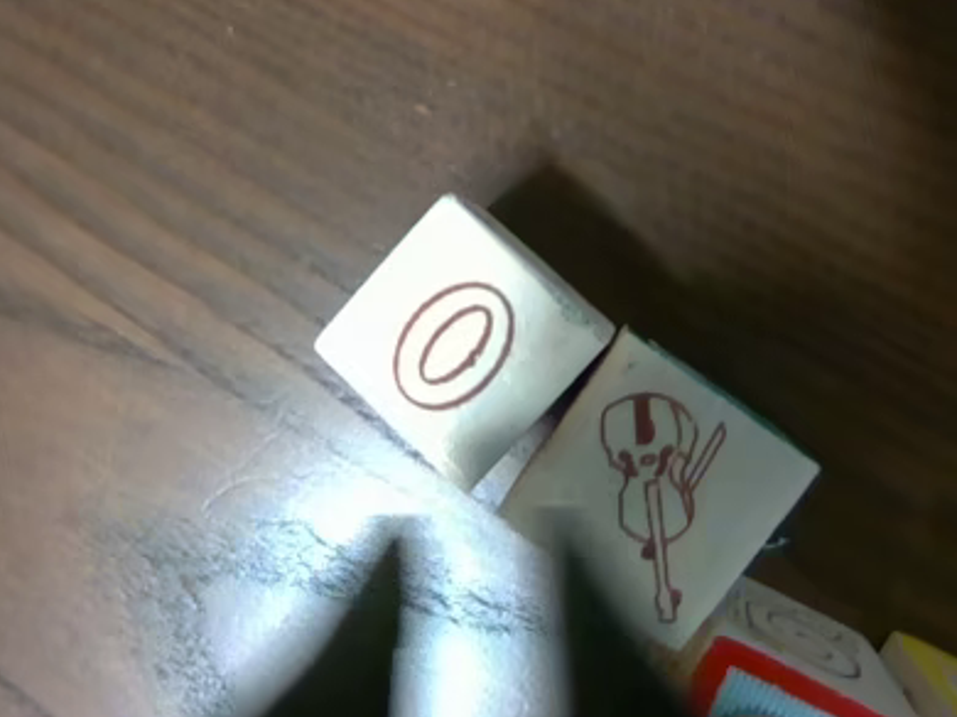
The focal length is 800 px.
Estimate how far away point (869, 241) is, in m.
0.125
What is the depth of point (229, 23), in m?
0.146
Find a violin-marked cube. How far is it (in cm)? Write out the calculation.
Location: (676, 480)
Edges: (563, 420), (749, 562)
Apparent size = √((749 − 563)² + (562 − 420)²) = 234 px
Actual size ≈ 2.9 cm
Distance = focal length × actual size / apparent size = 800 × 2.9 / 234 = 9.9 cm
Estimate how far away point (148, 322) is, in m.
0.149
